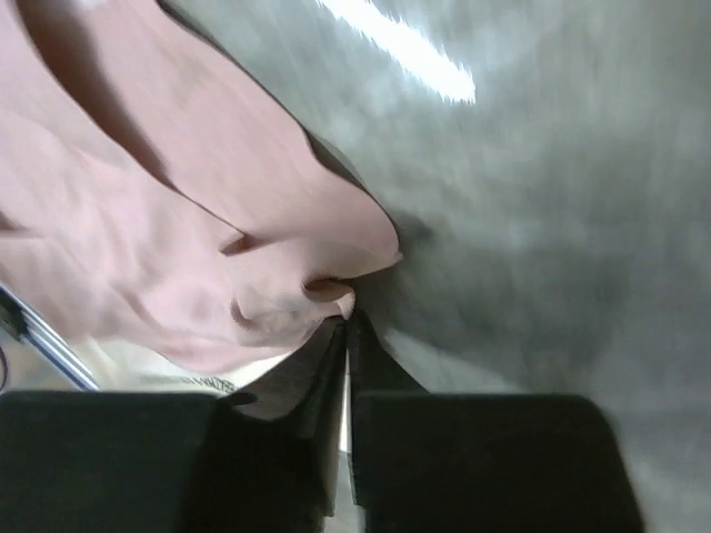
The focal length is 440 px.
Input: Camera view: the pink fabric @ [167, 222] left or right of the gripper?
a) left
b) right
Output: a)
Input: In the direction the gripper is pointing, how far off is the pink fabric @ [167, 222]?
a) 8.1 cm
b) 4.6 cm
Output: b)
